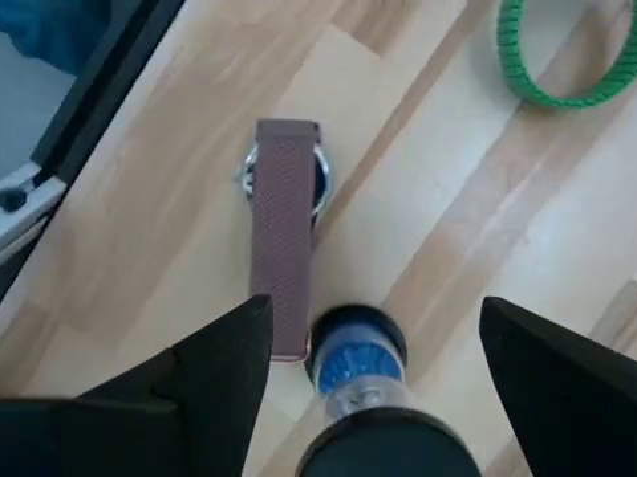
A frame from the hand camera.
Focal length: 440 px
How far in front of the end effector tip, along its axis, is the black frame rail located at (85,133)? Answer in a sentence.
The forward offset of the black frame rail located at (85,133) from the gripper's fingertips along the approach axis is 9.3 cm.
The gripper needs to line up with the watch located at (284,227); what side-to-side move does that take? Answer in a sentence.
Measured left/right from the fingertips, the watch located at (284,227) sits 3.1 cm left.
What is the current distance between the fingertips and the small blue-capped cylinder located at (357,357)? Answer in a sentence.
The Euclidean distance from the gripper fingertips to the small blue-capped cylinder located at (357,357) is 5.0 cm.
What side-to-side motion aligns the claw with the black frame rail located at (85,133)? Answer in a sentence.
For the fingers to line up with the black frame rail located at (85,133), the hand should shift 11.8 cm left.
By how much should the gripper move forward to bring its tips level with the watch located at (284,227)? Answer in a sentence.
Depth-wise, along the approach, the watch located at (284,227) lies in front of the fingers by 6.4 cm.
Give the vertical distance between the gripper's pointing direction and the black frame rail located at (85,133) in the hand-mounted camera view. Answer in a sentence.
On the wrist cam picture, the black frame rail located at (85,133) is away from where the fingers aim, vertically, by 3.4 cm up.
